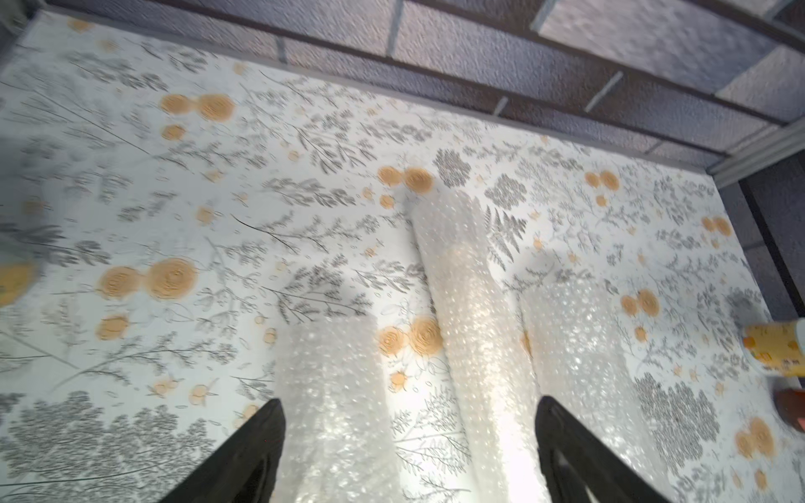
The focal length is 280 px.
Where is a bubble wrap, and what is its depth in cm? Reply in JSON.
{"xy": [496, 390], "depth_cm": 25.5}
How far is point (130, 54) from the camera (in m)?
0.336
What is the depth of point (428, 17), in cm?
36.5
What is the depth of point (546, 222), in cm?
42.4
